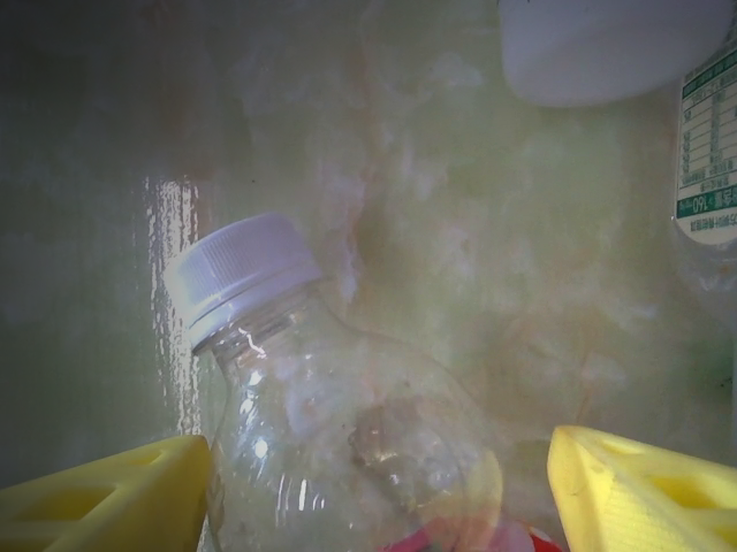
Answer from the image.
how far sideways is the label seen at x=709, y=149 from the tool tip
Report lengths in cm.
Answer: right: 7.9
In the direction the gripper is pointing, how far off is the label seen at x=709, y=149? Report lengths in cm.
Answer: 4.0
